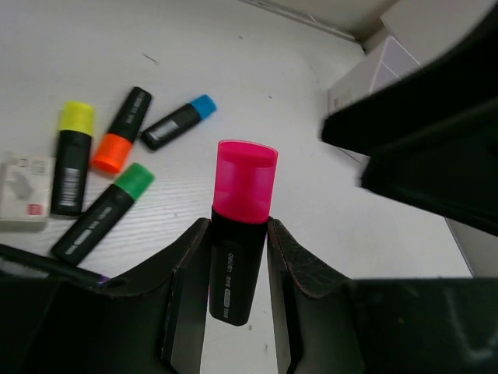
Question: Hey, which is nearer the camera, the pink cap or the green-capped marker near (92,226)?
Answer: pink cap

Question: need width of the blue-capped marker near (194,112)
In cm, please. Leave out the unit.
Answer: 2.4

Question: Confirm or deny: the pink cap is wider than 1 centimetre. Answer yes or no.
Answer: yes

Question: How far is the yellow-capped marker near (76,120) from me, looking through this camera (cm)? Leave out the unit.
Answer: 26.8

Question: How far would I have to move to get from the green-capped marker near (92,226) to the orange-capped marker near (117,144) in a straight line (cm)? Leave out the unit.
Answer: 8.0

